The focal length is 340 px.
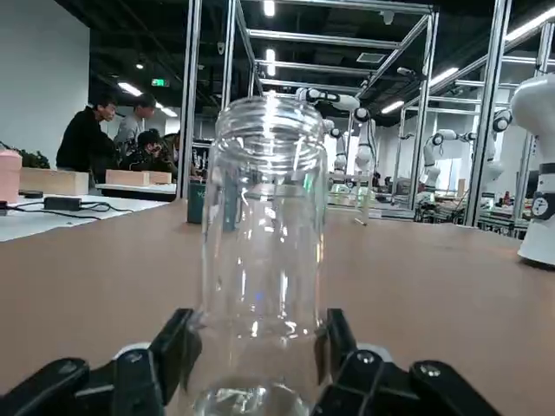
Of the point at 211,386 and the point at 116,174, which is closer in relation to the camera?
the point at 211,386

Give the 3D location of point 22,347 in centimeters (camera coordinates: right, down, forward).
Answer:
(-18.3, 9.6, 23.8)

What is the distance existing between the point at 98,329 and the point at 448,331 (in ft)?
1.05

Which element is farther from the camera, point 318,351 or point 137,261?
point 137,261

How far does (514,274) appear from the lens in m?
0.59

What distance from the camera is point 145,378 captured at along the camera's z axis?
0.305ft

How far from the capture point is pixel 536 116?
2.193 ft

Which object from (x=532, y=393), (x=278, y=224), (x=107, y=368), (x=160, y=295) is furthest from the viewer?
(x=160, y=295)

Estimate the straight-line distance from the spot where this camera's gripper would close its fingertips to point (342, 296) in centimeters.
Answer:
26.9

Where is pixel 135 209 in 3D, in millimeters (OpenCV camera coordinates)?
(-446, -11, 1044)

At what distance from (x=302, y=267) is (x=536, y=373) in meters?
0.26

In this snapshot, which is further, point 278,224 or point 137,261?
point 137,261

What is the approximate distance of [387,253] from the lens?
68.5 centimetres

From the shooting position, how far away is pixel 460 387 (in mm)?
89

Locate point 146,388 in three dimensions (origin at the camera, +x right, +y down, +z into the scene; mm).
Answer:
(-34, 45, 85)

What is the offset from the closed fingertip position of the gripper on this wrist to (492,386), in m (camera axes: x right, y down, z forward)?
(0.161, 0.074, 0.082)

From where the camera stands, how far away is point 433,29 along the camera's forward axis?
2.02m

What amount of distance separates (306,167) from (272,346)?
6.5 cm

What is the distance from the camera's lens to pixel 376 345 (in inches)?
11.35

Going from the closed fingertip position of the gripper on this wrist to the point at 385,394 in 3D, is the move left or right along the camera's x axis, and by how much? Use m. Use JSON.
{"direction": "right", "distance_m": 0.038}

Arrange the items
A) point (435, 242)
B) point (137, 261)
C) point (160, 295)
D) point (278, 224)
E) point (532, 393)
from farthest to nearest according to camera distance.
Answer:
point (435, 242), point (137, 261), point (160, 295), point (532, 393), point (278, 224)

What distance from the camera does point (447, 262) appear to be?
64.6cm

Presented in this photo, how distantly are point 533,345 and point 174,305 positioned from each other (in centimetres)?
34.4

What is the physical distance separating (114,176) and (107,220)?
1621 millimetres

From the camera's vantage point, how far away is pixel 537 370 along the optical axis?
26.7 centimetres

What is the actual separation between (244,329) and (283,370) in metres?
0.02

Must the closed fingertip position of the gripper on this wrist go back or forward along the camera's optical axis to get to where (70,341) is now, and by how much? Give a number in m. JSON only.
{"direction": "forward", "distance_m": 0.095}
